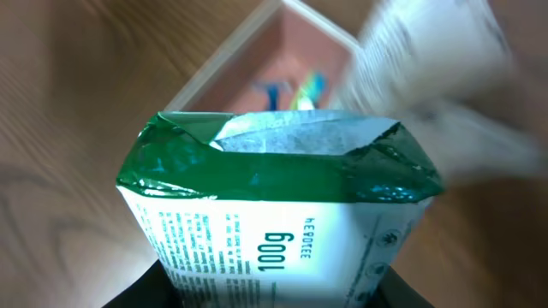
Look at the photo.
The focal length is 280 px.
The estimated depth of the point at (96,30) from the camera is 34.2 cm.
The Euclidean distance from the point at (112,68) to the point at (269,152) measures 35.3 cm.
Looking through the camera, the point at (274,216) is about 4.9 cm away.
By my estimate, the point at (112,68) is 33.2 cm from the camera.
From the point at (36,105) to the point at (274,216) it is 39.8 cm.
In this image, the depth of the point at (227,293) is roughly 6.4 cm.
The distance from the camera to the point at (61,32) is 34.2 cm.
